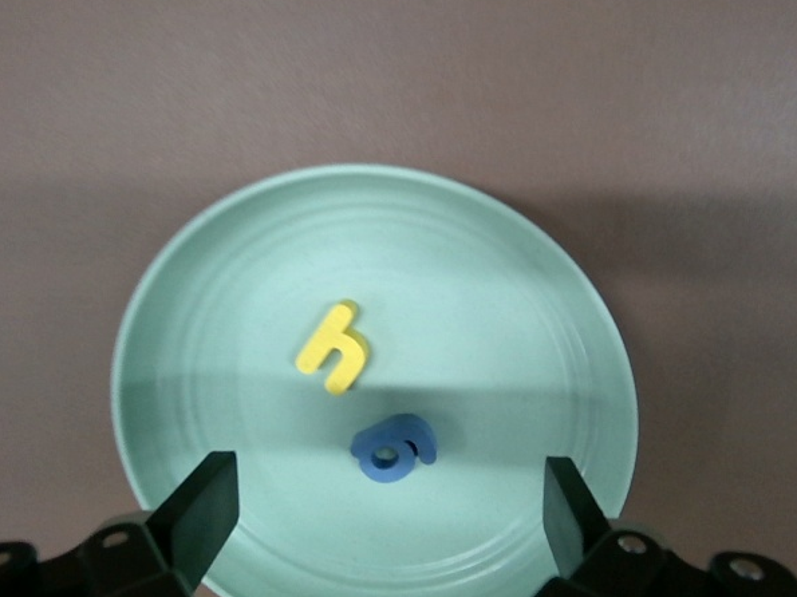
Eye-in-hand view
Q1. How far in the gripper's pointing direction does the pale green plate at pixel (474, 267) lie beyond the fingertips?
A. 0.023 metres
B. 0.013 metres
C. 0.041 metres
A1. C

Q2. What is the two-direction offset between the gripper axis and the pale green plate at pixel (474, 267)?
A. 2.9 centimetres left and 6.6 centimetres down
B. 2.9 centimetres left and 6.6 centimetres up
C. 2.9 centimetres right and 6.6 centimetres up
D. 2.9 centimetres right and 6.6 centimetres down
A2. C

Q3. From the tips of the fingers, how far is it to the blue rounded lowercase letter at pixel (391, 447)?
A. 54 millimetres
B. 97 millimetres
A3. A

